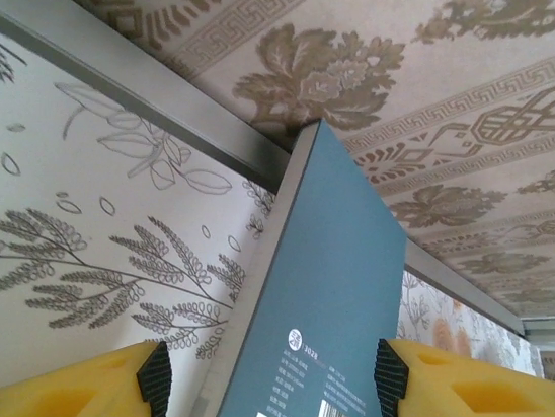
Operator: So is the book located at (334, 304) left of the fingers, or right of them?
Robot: Right
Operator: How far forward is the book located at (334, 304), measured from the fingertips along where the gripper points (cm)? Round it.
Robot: Approx. 6 cm
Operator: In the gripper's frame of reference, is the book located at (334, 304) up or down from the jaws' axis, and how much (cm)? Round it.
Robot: Down: 3 cm
